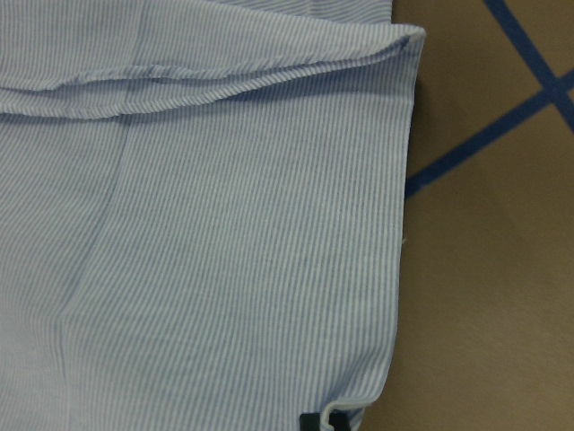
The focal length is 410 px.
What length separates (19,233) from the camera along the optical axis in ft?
0.787

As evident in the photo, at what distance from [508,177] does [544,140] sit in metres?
0.030

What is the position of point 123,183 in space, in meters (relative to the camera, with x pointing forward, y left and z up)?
(0.245, 0.098, 0.018)

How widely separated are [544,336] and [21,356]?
0.978 feet

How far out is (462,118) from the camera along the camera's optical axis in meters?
0.245

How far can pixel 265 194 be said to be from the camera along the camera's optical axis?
9.07 inches

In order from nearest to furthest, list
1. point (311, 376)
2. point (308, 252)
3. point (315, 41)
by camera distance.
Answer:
point (311, 376), point (308, 252), point (315, 41)

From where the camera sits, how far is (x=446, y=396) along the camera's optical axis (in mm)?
243

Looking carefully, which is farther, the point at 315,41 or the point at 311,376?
the point at 315,41

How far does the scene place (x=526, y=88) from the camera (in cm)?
24.4

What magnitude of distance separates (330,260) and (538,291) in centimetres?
12.8

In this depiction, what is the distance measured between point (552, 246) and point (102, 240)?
0.849 ft

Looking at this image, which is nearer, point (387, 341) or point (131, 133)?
point (387, 341)

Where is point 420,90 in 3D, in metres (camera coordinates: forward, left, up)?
(0.247, -0.078, 0.074)

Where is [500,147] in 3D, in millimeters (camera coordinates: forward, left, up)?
(244, -125, 39)

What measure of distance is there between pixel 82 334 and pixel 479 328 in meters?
0.219

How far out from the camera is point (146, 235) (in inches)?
9.25

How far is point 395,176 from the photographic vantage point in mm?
232

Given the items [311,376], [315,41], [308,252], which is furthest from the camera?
[315,41]

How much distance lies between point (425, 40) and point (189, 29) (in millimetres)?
141

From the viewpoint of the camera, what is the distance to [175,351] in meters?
0.203

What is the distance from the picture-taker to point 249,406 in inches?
7.53
